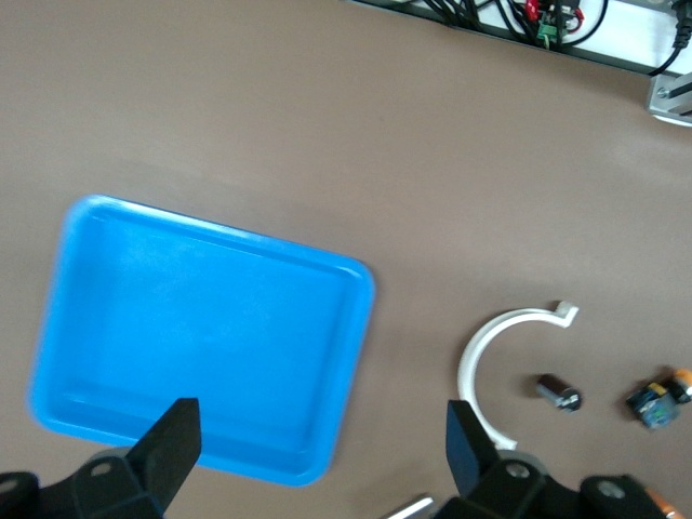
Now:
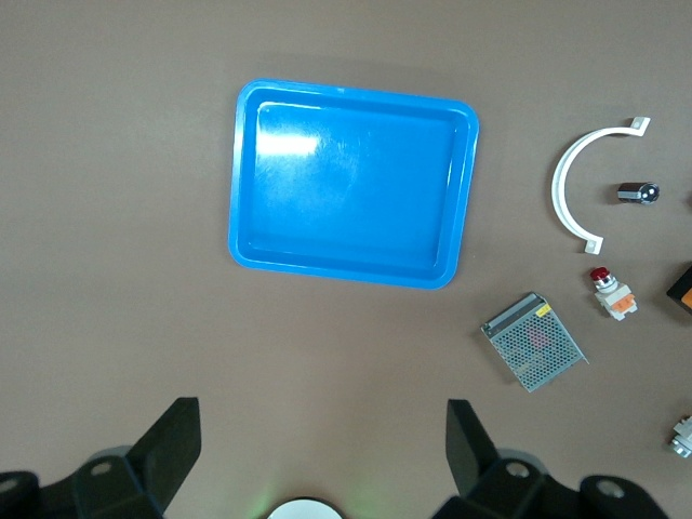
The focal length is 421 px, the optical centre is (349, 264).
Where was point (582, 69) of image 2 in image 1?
[505, 238]
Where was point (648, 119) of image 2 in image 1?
[575, 308]
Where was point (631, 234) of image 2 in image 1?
[550, 436]
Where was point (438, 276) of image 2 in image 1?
[304, 471]
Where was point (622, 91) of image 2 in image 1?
[548, 269]
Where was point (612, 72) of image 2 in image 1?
[539, 247]
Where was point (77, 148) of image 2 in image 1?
out of view
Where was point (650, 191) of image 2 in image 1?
[573, 398]
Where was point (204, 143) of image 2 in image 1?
[22, 257]
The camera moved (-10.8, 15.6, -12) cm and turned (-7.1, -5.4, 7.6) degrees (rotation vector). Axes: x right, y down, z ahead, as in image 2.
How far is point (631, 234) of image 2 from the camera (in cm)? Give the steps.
In image 1: (550, 436)
Lens distortion: small
Corrected for the turn = (550, 436) rotated by (7.1, 5.4, -7.6) degrees = (610, 355)
Shift in y = 355 − 234 = 121 px
Pixels from centre = 355 − 264 = 91 px
Depth = (focal length × move down − pixels from centre × move ahead) ÷ shift = (421 × 15.6 − 91 × (-12)) ÷ 121 = (6567.6 − (-1092)) ÷ 121 = 7659.6 ÷ 121 = 63.3 cm
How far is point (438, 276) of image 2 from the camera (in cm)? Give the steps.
In image 1: (304, 471)
Lens distortion: small
Corrected for the turn = (304, 471) rotated by (7.1, 5.4, -7.6) degrees = (368, 411)
Shift in y = 411 − 276 = 135 px
Pixels from centre = 411 − 264 = 147 px
Depth = (focal length × move down − pixels from centre × move ahead) ÷ shift = (421 × 15.6 − 147 × (-12)) ÷ 135 = (6567.6 − (-1764)) ÷ 135 = 8331.6 ÷ 135 = 61.7 cm
